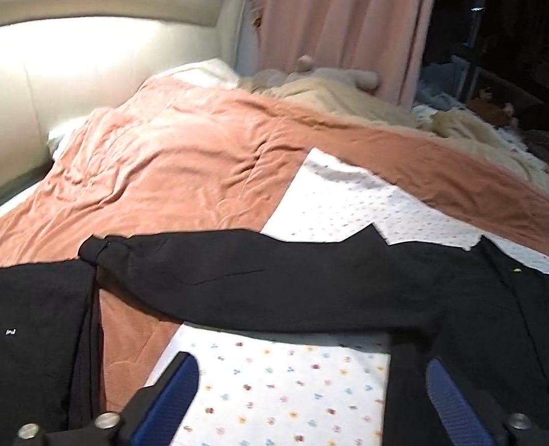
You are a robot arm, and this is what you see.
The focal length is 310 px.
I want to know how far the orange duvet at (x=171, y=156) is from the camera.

58.1 centimeters

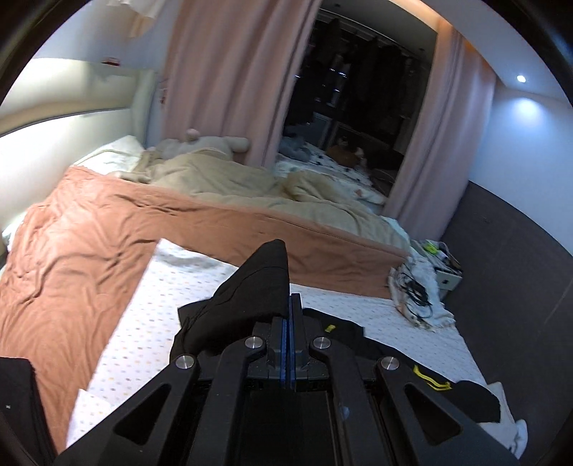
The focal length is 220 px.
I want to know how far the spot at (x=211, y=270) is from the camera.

59.3 centimeters

